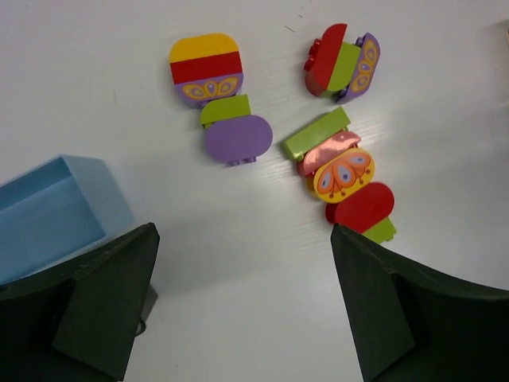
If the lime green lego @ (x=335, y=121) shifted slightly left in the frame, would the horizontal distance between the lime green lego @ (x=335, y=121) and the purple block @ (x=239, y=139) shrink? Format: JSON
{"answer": "yes"}

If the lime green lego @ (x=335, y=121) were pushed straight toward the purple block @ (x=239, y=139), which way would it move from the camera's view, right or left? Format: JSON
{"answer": "left"}

